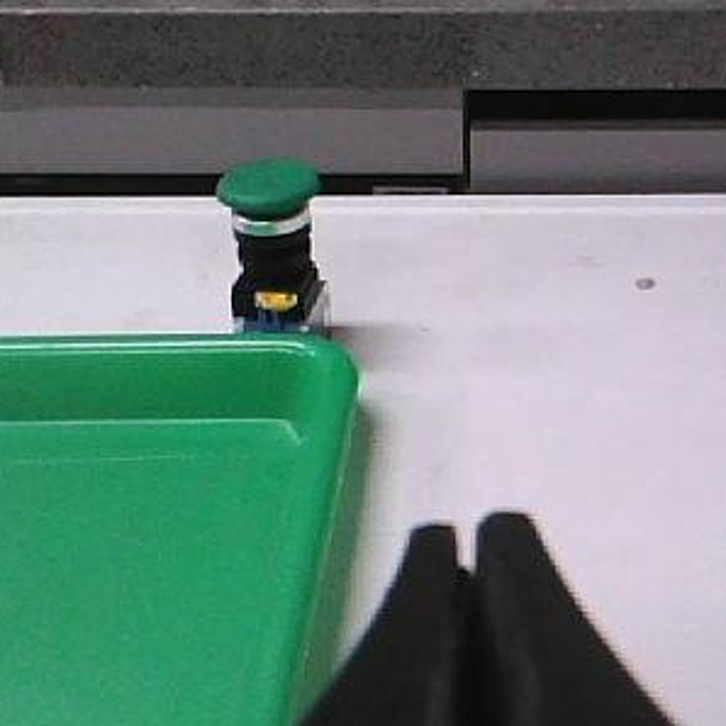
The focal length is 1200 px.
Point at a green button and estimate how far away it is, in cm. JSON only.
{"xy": [271, 188], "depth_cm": 43.6}
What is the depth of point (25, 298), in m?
0.52
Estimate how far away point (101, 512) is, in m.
0.40
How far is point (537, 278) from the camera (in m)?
0.53
